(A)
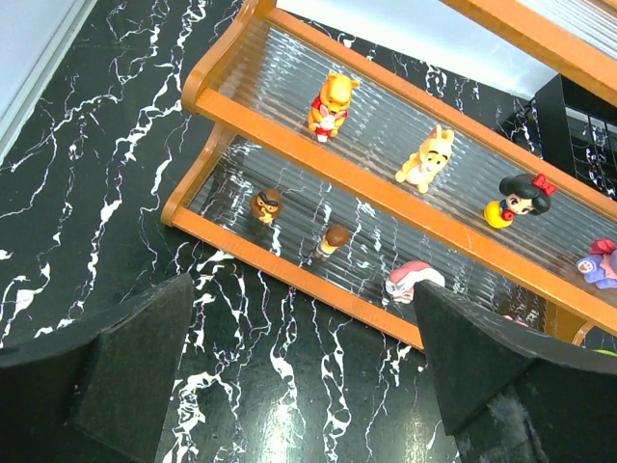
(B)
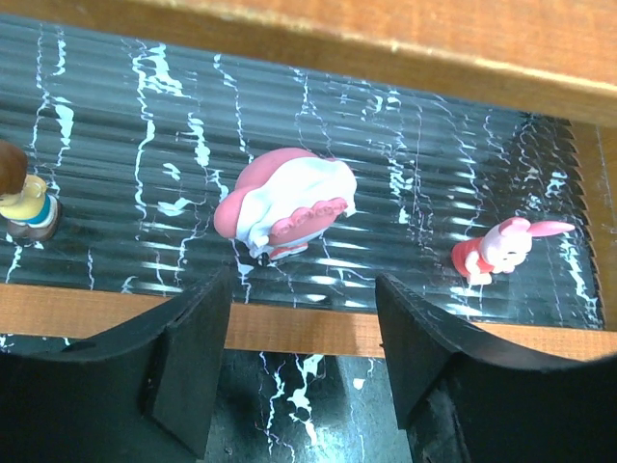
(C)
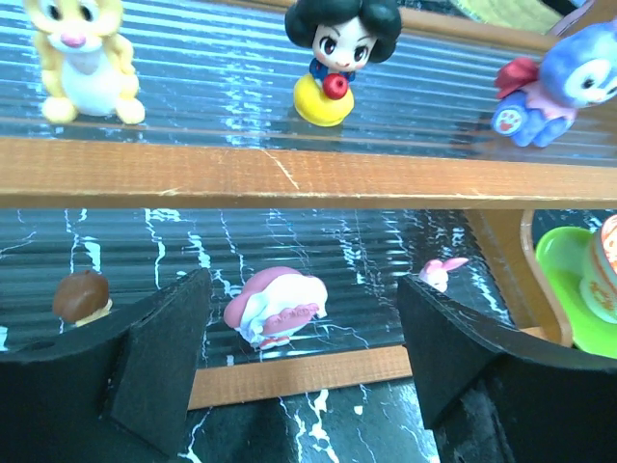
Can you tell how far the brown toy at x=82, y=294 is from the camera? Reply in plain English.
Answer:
Measured from the camera, the brown toy at x=82, y=294 is 17.4 centimeters away.
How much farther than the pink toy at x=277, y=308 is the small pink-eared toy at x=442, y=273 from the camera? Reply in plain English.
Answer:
The additional distance from the camera to the small pink-eared toy at x=442, y=273, beyond the pink toy at x=277, y=308, is 5.4 centimeters.
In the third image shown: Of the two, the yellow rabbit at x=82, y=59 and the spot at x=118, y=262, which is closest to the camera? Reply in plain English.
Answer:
Checking the yellow rabbit at x=82, y=59 against the spot at x=118, y=262, the one with less depth is the yellow rabbit at x=82, y=59.
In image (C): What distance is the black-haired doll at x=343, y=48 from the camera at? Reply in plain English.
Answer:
The camera depth at the black-haired doll at x=343, y=48 is 12.7 centimeters.
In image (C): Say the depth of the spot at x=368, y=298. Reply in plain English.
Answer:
The z-distance from the camera to the spot at x=368, y=298 is 29.3 centimeters.
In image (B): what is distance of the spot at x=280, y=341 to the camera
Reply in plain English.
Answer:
The distance between the lens and the spot at x=280, y=341 is 16.8 centimeters.
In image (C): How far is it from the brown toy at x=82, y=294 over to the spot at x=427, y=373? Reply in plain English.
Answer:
In the real scene, the brown toy at x=82, y=294 and the spot at x=427, y=373 are separated by 15.5 centimeters, point to point.
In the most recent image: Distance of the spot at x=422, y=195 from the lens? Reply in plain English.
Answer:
The depth of the spot at x=422, y=195 is 14.1 centimeters.
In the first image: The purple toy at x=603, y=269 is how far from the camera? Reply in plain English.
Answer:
The distance from the camera to the purple toy at x=603, y=269 is 31.5 centimeters.
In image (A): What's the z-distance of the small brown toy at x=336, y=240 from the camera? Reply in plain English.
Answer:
The image puts the small brown toy at x=336, y=240 at a depth of 37.2 centimeters.
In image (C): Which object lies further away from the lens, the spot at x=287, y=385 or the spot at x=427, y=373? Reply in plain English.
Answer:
Comparing the spot at x=287, y=385 with the spot at x=427, y=373, the object at greater depth is the spot at x=287, y=385.
